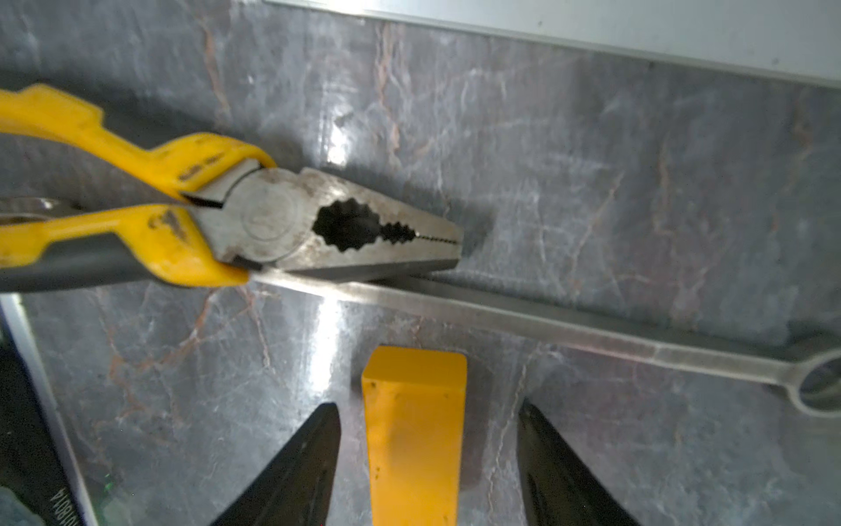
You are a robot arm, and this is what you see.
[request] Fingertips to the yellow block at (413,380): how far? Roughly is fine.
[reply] Around 2 centimeters to the yellow block at (413,380).
